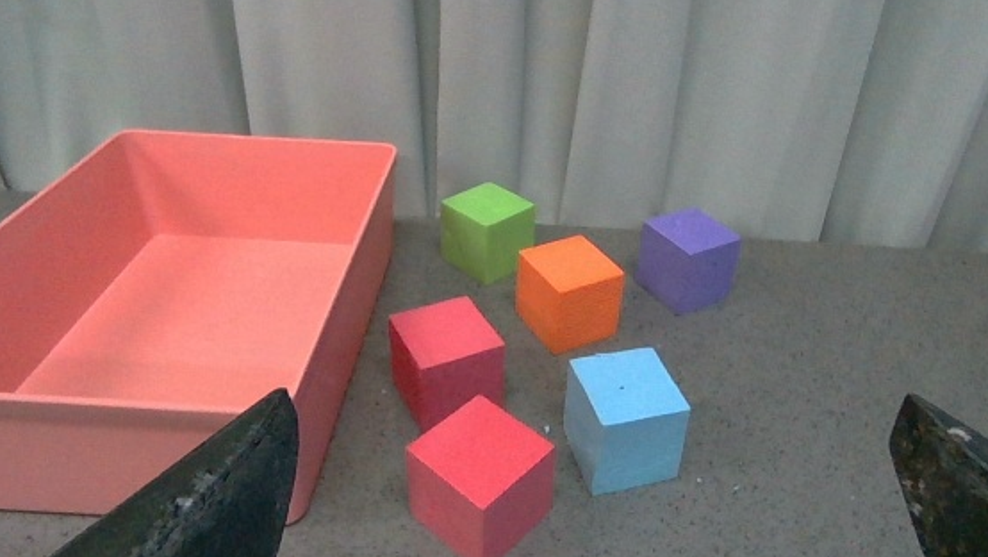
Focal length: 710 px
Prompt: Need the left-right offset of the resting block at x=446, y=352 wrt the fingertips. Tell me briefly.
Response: Close to 58 mm left.

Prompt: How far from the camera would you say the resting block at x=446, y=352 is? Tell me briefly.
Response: Roughly 454 mm.

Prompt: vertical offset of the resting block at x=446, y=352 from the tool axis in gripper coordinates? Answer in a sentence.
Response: You'd move 196 mm down.

